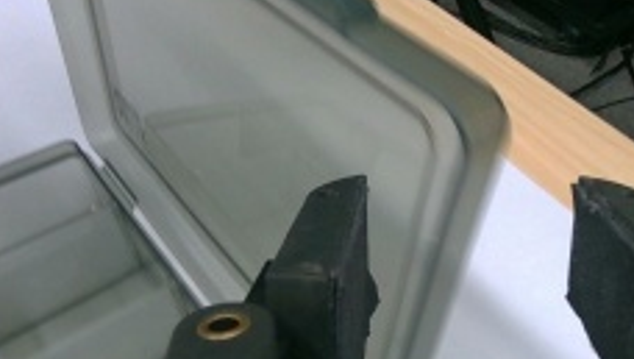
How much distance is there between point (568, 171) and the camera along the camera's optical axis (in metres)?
0.341

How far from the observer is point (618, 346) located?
0.247ft

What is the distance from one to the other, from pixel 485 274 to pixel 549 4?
1383 mm

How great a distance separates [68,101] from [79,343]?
196 mm

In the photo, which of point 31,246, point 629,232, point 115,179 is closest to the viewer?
point 629,232

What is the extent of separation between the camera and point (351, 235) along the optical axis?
0.082 m

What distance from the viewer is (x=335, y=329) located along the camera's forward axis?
73mm

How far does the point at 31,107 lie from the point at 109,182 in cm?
13.6

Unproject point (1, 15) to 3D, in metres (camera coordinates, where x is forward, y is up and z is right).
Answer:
(0.438, 0.107, -0.203)

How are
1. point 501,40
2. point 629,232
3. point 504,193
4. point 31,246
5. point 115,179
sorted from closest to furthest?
1. point 629,232
2. point 31,246
3. point 115,179
4. point 504,193
5. point 501,40

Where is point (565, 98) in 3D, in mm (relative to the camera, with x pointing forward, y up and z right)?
(391, 55, 170)

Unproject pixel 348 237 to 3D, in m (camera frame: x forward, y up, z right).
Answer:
(0.082, -0.008, 0.005)

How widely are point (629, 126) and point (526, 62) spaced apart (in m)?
0.311

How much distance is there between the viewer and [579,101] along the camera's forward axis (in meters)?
1.372

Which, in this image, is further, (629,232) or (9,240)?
(9,240)

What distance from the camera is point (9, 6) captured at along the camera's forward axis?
0.445 m

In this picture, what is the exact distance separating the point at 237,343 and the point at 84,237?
0.659ft

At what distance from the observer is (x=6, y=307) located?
251 millimetres

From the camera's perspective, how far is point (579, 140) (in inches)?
14.16

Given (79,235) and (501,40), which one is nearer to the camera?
(79,235)

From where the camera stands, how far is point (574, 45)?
4.860 feet

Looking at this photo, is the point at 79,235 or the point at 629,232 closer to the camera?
the point at 629,232
